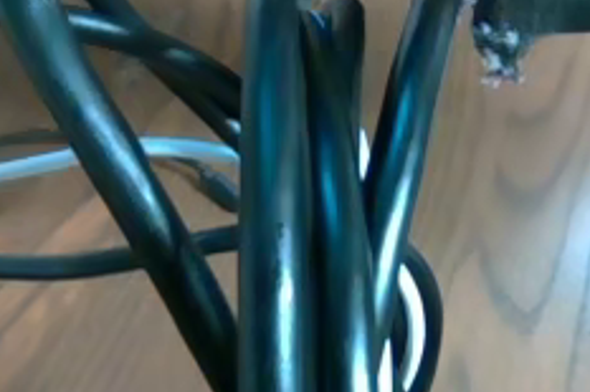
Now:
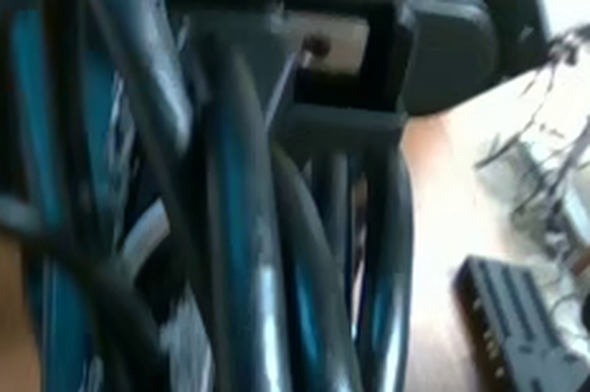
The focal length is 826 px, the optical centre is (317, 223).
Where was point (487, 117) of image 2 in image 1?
out of view
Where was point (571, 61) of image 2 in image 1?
out of view
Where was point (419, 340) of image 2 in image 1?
out of view
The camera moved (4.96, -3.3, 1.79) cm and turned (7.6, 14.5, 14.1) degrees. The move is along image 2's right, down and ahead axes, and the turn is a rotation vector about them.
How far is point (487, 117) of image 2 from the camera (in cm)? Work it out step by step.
Same point in image 1: out of view, so can't triangulate
Depth by eye ~ 320.4 cm
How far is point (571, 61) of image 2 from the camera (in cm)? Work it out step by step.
Same point in image 1: out of view, so can't triangulate
Depth by eye ~ 384.9 cm
